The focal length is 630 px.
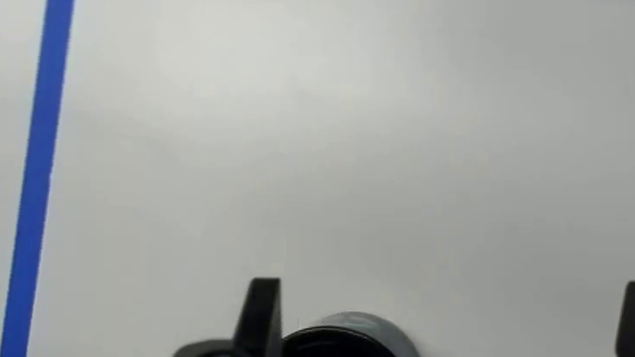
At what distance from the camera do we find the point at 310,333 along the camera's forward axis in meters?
0.35

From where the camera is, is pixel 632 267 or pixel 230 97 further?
pixel 230 97

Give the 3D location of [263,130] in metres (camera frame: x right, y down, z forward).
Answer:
(-0.038, -0.033, 0.455)

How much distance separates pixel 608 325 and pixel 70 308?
1.269 feet

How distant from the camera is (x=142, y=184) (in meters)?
0.47

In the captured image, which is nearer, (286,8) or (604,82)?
(604,82)

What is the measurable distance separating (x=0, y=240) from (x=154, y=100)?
0.549ft

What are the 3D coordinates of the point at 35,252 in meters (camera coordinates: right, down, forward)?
(-0.218, 0.058, 0.491)

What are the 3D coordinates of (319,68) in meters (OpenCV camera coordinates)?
(0.002, -0.076, 0.448)

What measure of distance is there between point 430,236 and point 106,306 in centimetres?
24.8

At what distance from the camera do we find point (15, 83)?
19.62 inches

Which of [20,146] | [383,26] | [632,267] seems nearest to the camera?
[632,267]

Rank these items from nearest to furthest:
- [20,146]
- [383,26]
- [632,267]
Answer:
[632,267], [383,26], [20,146]

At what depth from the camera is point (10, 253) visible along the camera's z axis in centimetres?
49.5

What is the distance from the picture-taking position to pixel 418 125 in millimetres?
432

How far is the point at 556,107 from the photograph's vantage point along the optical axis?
412mm

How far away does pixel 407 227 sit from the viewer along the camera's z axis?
1.412 feet

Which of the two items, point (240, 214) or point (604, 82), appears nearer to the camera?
point (604, 82)

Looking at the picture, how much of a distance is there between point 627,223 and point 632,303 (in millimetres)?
277

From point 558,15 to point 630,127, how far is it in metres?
0.09

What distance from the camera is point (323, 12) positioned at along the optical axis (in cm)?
44.9

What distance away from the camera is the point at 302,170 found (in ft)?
1.47

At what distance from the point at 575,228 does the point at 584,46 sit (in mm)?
116
